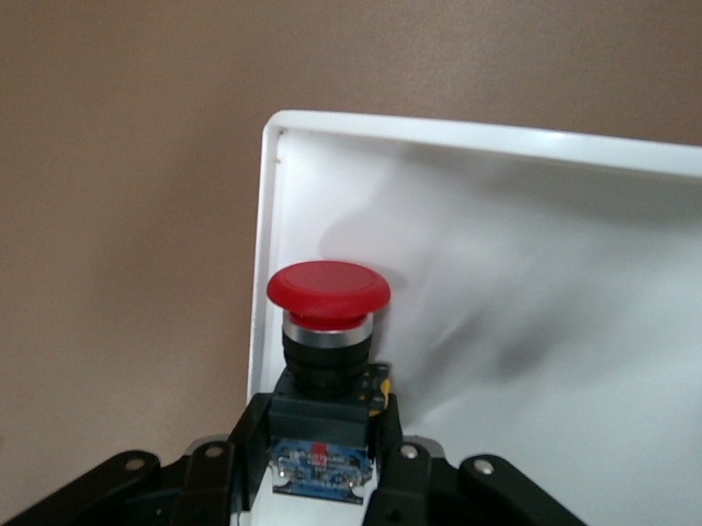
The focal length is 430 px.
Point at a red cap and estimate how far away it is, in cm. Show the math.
Pixel: (327, 295)
Edge pixels: (269, 295), (389, 295)
Apparent span = 389 - 269 = 120 px
True span: about 3.8 cm
Depth = focal length * true span / apparent span = 430 * 3.8 / 120 = 13.6 cm
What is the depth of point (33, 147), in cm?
32.8
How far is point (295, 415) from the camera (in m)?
0.136
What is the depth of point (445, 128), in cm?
8.8
